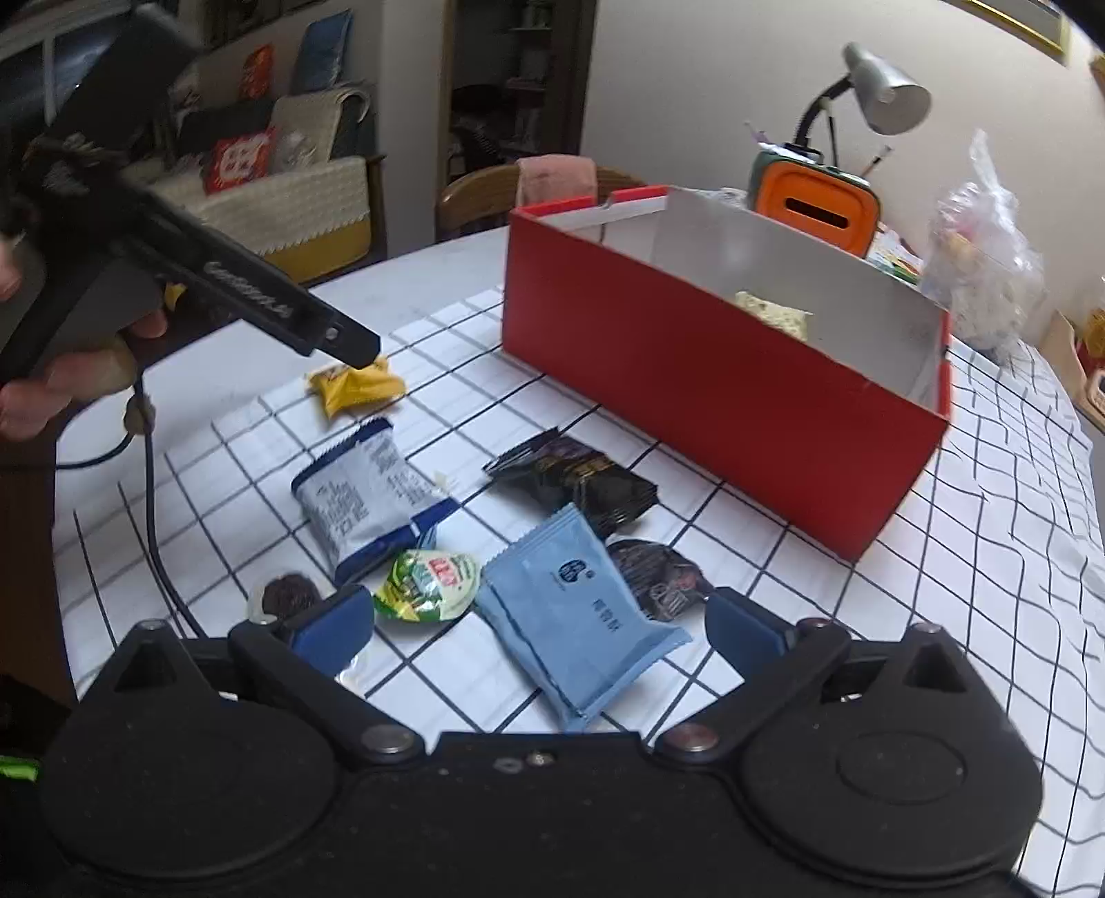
From the camera's view, can you rule out the black packet @ (577, 481) being to the left of the blue-and-white packet @ (363, 501)?
Answer:
yes
Rotating the image by a half turn, which half holds the red box @ (726, 401), left or right?
Answer:
left
